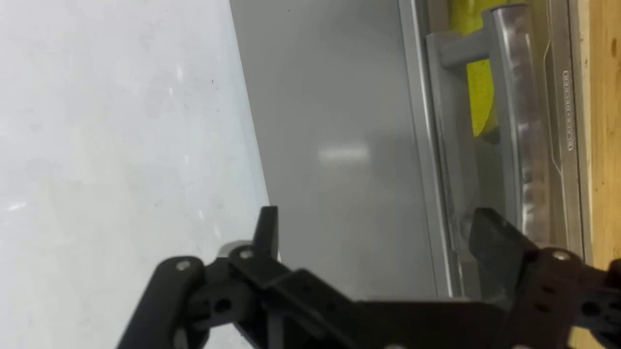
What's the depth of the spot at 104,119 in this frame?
0.355 metres.
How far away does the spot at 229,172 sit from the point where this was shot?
0.430 metres.
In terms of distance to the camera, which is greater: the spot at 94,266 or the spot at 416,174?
The spot at 94,266.
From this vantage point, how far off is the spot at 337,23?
0.258 metres.
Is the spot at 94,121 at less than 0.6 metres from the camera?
Yes.
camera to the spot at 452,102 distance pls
0.226 metres.
